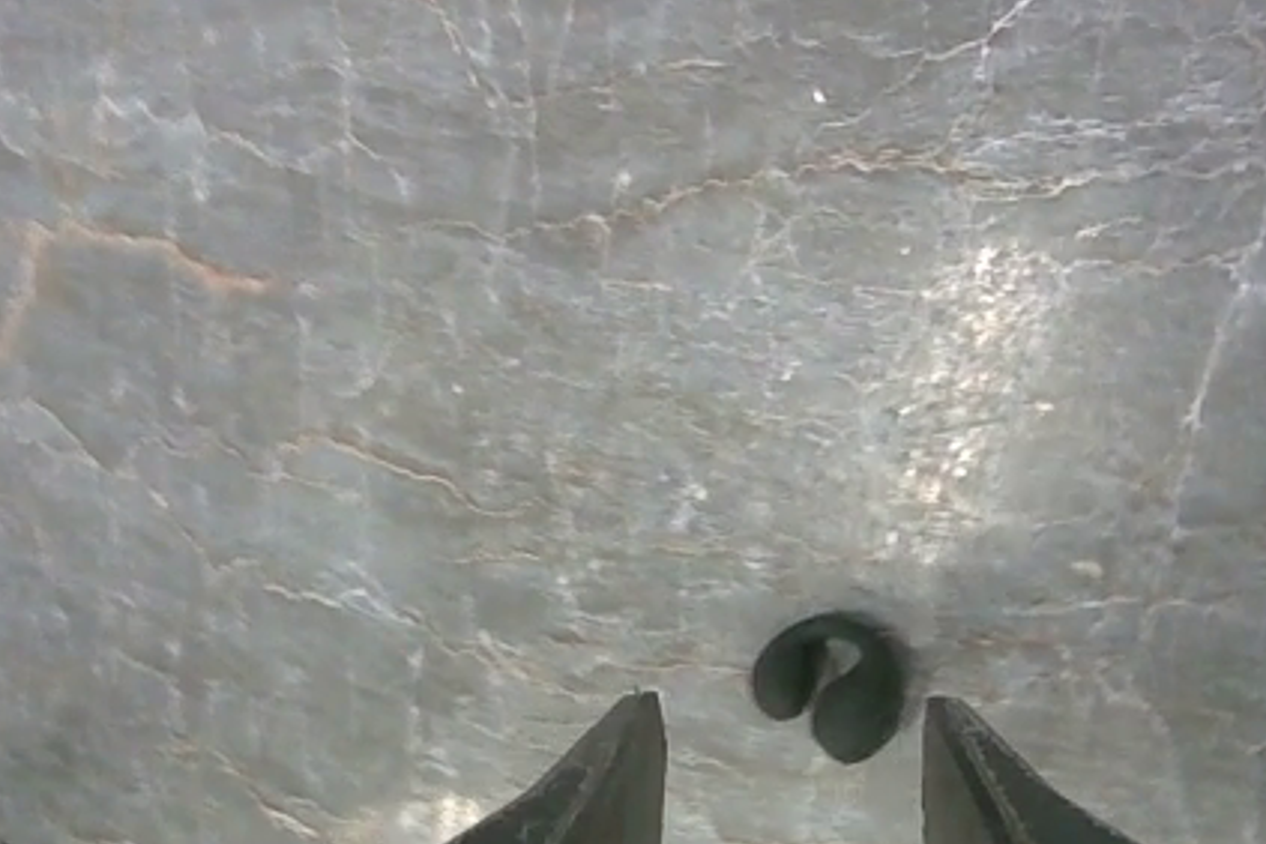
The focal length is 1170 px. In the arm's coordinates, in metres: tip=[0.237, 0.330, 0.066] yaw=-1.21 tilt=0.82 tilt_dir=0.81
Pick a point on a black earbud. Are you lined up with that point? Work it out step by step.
Black earbud: at (836, 662)
Where the gripper would land if it went straight down: (934, 641)
Error right in the image ≈ -0.018 m
Error up in the image ≈ -0.005 m
Image right, in the arm's axes = (cos(yaw), sin(yaw)) = (cos(-1.21), sin(-1.21)) = (0.353, -0.936)
Image up, in the arm's axes = (-sin(yaw), cos(yaw)) = (0.936, 0.353)
Move = error right × image right + error up × image up = -0.018 × (0.353, -0.936) + (-0.005) × (0.936, 0.353) = (-0.011, 0.015) m
Target = tip + move = (0.237, 0.330) + (-0.011, 0.015) = (0.226, 0.345) m
Distance to move = √((-0.011)² + 0.015²) = 0.019 m
Lined up (within 0.02 m)? 0.019 < 0.02, so yes
